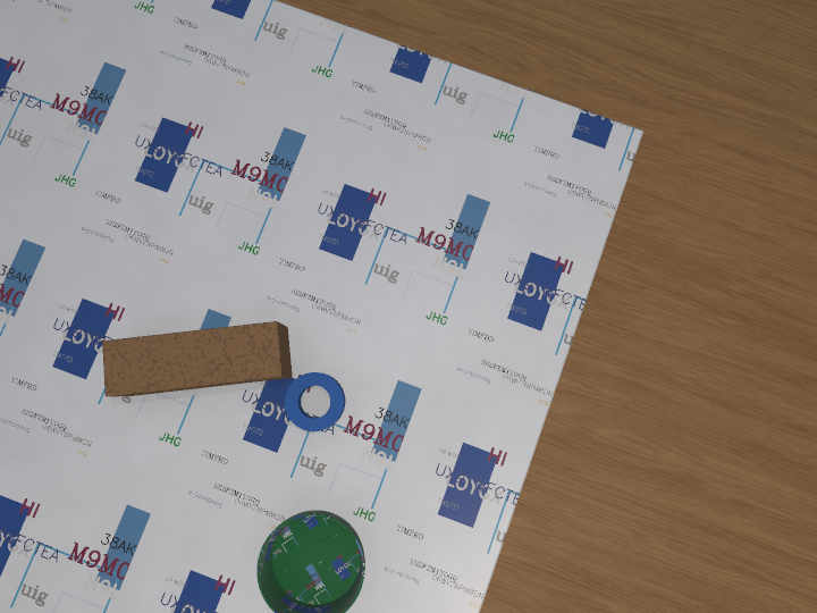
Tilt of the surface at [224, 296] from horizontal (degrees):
0 deg
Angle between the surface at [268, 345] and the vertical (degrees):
90 deg
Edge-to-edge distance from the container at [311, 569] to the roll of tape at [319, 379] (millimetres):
74 mm
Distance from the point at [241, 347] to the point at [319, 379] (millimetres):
84 mm
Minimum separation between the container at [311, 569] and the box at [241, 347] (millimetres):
128 mm
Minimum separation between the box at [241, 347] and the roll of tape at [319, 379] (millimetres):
6 mm
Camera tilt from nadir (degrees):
7 deg
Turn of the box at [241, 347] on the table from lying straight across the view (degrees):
7 deg
